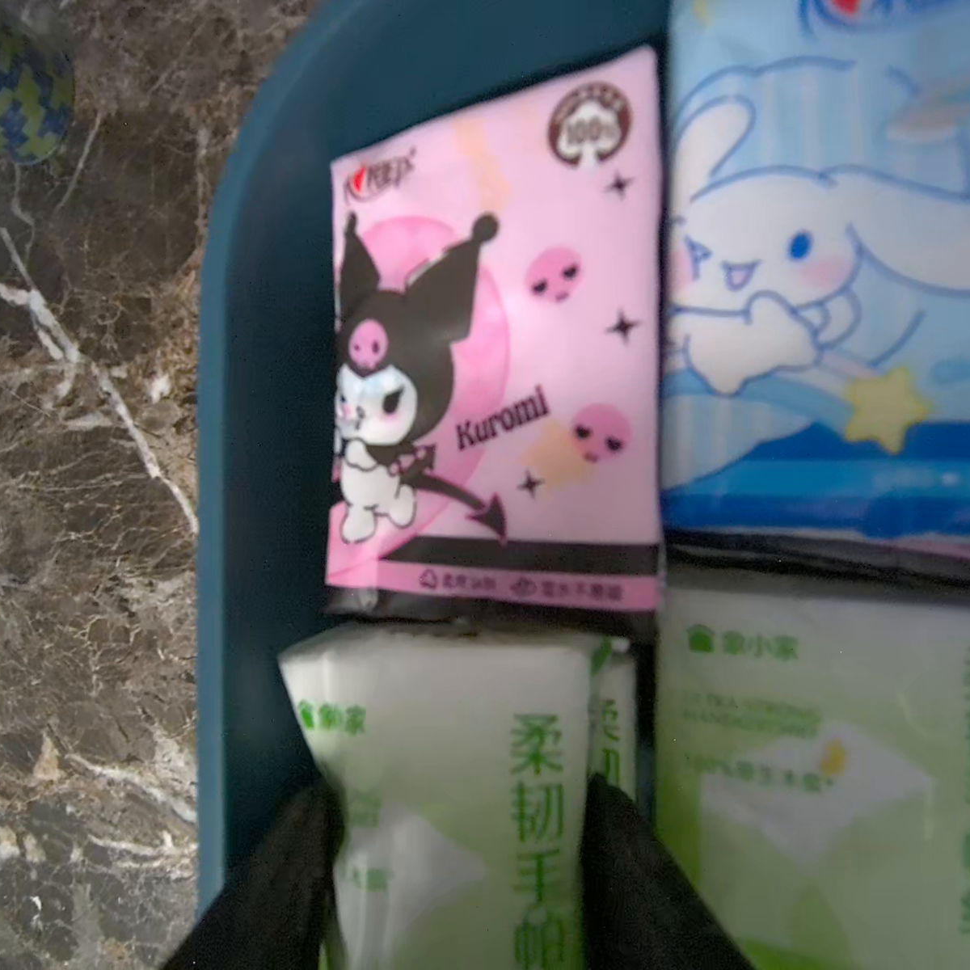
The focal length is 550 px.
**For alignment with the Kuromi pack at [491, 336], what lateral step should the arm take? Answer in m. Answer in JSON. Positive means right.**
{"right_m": 0.006}

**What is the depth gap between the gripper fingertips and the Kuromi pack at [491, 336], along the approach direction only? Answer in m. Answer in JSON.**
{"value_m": 0.020}

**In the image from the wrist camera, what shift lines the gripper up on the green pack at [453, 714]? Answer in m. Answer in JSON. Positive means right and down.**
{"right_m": 0.000, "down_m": -0.030}

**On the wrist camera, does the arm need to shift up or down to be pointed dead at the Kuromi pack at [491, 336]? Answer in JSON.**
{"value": "up"}

